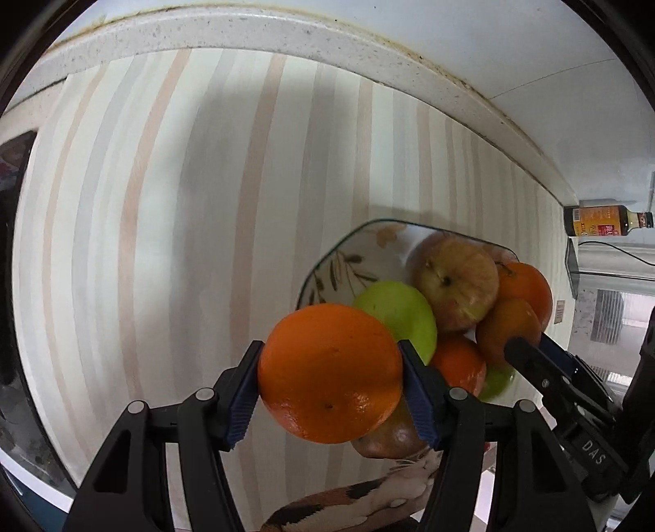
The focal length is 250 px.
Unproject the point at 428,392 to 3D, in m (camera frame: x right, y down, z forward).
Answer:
(0.034, 0.039, 0.075)

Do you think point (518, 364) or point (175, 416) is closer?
point (175, 416)

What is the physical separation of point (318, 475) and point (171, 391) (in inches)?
5.97

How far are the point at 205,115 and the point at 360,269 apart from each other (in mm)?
156

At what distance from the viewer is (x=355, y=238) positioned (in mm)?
150

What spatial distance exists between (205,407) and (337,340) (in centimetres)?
5.3

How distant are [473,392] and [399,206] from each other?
16.0cm

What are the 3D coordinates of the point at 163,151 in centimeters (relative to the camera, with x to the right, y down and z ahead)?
(-11.1, -8.5, 12.5)

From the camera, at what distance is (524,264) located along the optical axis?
18.7cm

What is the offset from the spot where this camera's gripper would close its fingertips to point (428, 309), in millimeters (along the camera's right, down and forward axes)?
(58, -17, 9)

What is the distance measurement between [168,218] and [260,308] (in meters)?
0.085

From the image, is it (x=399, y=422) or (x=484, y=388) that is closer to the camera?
(x=399, y=422)

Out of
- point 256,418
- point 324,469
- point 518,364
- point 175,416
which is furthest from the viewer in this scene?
point 324,469

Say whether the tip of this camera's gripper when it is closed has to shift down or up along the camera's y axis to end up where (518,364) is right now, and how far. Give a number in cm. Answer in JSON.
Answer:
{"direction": "down", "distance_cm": 1.9}

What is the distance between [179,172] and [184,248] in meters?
0.050

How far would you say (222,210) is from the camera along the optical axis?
14.4 cm

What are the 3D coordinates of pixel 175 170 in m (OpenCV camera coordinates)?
(-0.100, -0.070, 0.130)

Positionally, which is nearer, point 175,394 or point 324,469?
point 175,394

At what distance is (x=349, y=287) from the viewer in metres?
0.167

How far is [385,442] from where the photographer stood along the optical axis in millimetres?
119

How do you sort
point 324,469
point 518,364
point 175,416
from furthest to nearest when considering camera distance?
1. point 324,469
2. point 518,364
3. point 175,416

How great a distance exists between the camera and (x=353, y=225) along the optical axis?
0.177 m

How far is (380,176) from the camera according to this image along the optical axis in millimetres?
183

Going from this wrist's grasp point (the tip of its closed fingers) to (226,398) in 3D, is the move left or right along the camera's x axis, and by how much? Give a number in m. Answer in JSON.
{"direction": "left", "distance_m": 0.035}

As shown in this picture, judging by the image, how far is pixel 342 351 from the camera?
0.292 feet

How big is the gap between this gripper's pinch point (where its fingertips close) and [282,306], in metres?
0.047

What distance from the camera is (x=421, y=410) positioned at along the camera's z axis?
0.247ft
